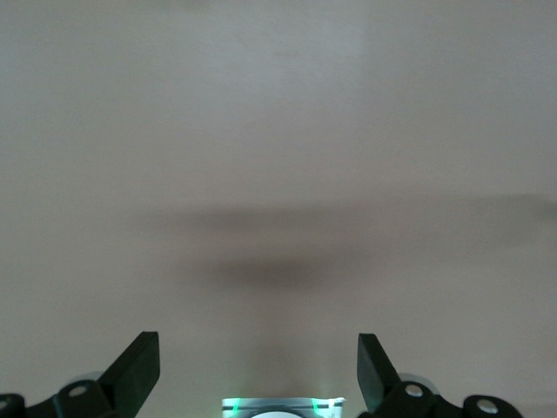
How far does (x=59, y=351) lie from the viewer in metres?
0.52

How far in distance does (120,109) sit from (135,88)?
1.30 inches

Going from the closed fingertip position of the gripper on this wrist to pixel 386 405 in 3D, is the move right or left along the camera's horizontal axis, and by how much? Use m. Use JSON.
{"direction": "right", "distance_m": 0.041}

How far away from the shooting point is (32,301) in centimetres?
49.6

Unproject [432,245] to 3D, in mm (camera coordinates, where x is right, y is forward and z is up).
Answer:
(219, 484, -47)

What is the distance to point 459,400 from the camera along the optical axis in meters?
0.56

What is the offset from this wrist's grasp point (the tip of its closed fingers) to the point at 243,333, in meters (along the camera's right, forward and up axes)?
(-0.048, 0.354, -0.124)

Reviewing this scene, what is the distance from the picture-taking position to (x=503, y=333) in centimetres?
52.7

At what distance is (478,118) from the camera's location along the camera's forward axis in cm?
43.7

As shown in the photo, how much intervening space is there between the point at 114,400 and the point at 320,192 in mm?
376

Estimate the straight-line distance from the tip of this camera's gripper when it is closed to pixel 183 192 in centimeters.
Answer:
32.9

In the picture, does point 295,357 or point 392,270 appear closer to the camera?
point 392,270

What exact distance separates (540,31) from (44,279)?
738 mm

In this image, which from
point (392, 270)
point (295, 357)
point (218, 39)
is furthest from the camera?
point (295, 357)

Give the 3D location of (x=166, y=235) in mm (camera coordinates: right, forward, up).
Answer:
(-161, 472, -32)

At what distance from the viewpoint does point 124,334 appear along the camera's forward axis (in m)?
0.52

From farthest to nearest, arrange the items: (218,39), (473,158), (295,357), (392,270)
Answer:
(295,357) > (392,270) > (473,158) > (218,39)

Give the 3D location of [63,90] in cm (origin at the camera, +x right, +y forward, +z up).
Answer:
(-27.3, 41.8, 15.3)

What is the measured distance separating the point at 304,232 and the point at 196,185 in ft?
0.53

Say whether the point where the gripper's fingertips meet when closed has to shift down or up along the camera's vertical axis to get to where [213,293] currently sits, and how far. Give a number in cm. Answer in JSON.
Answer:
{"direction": "down", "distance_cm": 5.8}

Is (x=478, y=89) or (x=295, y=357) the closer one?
(x=478, y=89)

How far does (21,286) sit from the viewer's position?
1.603 feet

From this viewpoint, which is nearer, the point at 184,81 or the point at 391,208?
the point at 184,81

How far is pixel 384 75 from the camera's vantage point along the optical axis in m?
0.42

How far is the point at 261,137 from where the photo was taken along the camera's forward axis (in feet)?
1.44

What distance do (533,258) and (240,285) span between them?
0.43m

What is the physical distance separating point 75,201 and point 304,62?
356 mm
